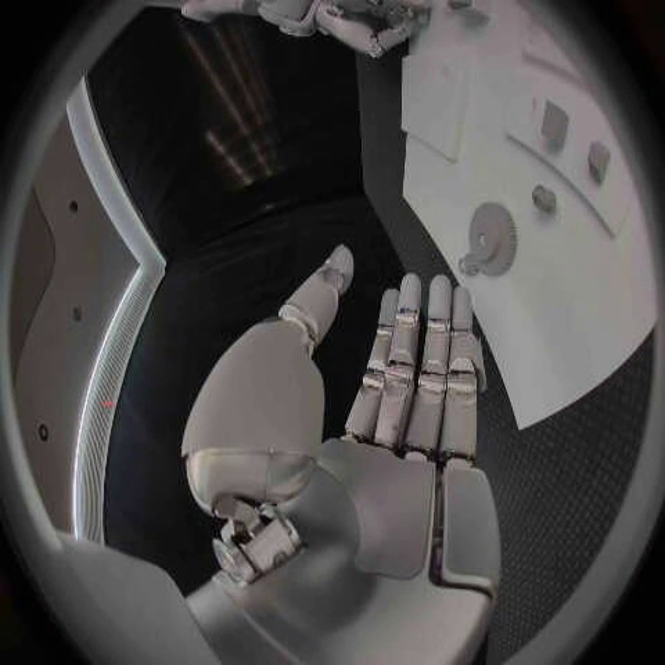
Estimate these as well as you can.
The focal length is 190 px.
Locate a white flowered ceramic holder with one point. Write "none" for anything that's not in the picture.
none
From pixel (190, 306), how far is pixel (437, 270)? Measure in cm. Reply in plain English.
The 3D distance between pixel (190, 306) and pixel (437, 270) comes to 112.5 cm.
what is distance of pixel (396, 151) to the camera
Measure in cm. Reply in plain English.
Pixel (396, 151) appears at a camera distance of 27.7 cm.
